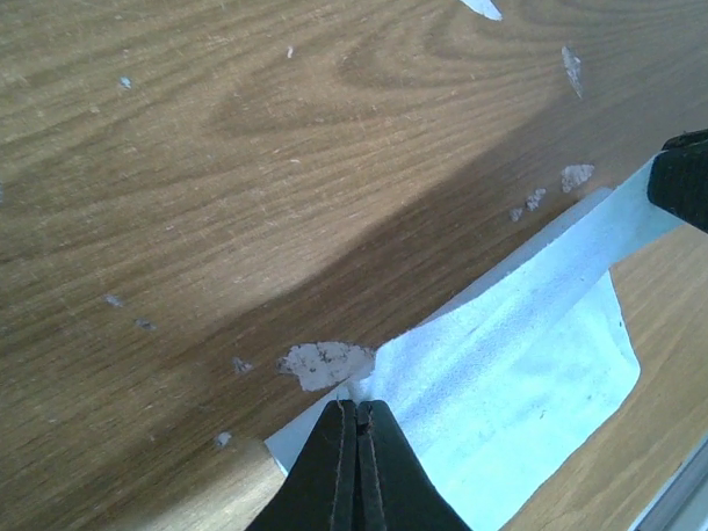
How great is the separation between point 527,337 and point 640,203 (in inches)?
2.08

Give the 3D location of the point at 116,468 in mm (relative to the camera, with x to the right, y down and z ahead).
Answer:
(-52, 44, 98)

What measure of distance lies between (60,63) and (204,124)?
30 millimetres

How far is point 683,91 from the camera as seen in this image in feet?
0.622

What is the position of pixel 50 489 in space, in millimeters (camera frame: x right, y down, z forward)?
(-63, 46, 93)

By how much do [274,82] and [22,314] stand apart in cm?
7.5

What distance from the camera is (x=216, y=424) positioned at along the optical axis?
10.8cm

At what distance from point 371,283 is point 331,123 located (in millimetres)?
44

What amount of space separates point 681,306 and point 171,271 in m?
0.205

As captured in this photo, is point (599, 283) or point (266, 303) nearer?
point (266, 303)

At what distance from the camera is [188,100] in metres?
0.103

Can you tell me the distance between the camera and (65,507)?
9.4cm

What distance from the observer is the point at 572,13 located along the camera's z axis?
6.23 inches

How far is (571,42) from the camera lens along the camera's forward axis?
0.158m

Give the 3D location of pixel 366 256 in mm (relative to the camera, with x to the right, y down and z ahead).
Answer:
(3, -2, 124)

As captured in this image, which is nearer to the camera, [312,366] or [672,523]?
[312,366]

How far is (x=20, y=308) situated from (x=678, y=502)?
27.6cm

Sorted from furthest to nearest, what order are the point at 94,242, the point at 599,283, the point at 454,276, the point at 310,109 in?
the point at 599,283 → the point at 454,276 → the point at 310,109 → the point at 94,242

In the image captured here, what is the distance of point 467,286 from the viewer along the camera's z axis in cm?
14.0

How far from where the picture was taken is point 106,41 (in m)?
0.095

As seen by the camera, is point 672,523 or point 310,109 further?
point 672,523

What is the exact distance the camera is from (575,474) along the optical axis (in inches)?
6.52

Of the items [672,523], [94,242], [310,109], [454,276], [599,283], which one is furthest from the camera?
[672,523]
